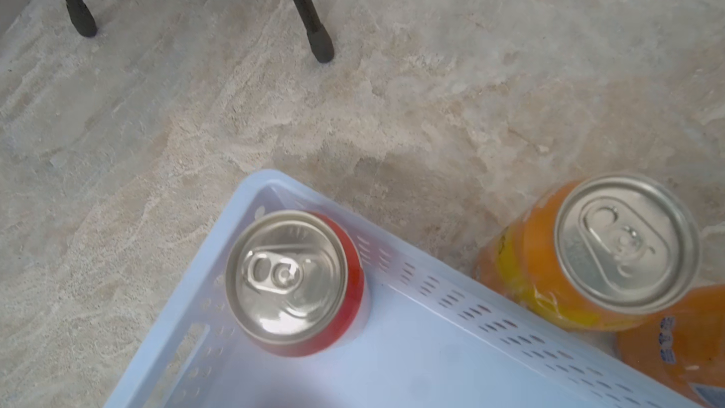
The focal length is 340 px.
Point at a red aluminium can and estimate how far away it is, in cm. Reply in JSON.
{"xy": [298, 297], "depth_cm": 14.6}
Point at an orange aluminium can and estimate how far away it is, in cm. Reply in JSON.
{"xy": [596, 260], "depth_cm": 13.7}
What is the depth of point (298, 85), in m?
0.305
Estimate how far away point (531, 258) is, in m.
0.150
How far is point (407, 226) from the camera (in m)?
0.266
